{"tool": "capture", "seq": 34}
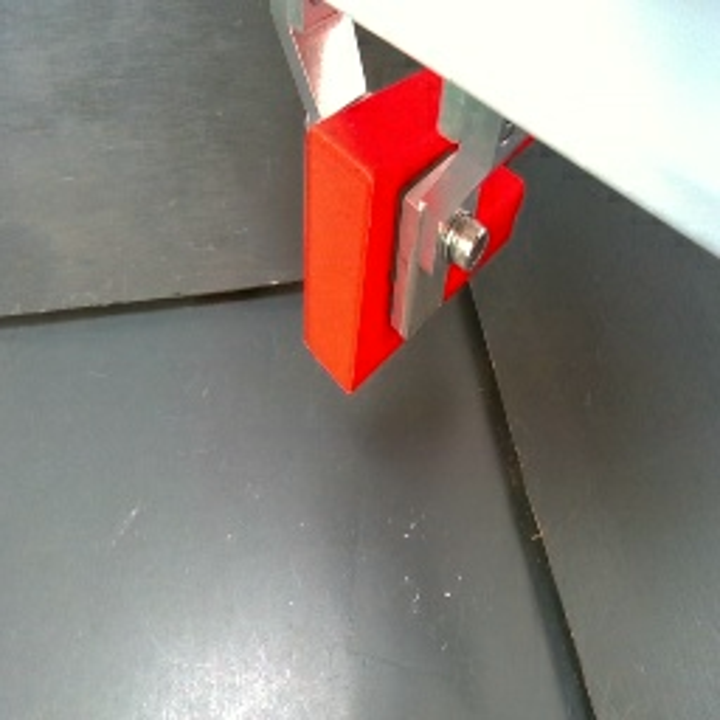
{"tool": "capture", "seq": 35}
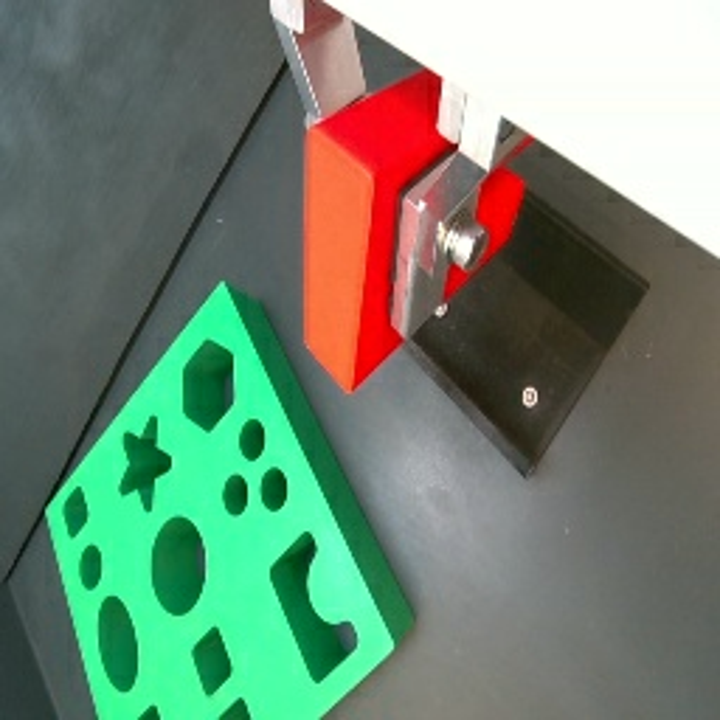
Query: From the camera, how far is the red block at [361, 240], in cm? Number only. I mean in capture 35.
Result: 11.7
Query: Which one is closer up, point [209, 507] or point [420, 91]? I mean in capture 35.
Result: point [420, 91]
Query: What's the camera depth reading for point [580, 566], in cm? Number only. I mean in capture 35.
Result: 26.8
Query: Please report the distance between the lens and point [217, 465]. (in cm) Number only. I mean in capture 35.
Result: 31.9
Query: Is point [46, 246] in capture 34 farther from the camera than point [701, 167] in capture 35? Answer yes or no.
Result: yes
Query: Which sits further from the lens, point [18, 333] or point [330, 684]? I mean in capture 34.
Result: point [18, 333]
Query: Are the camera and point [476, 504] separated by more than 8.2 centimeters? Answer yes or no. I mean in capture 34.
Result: yes
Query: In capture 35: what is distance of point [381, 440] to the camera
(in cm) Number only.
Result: 32.7
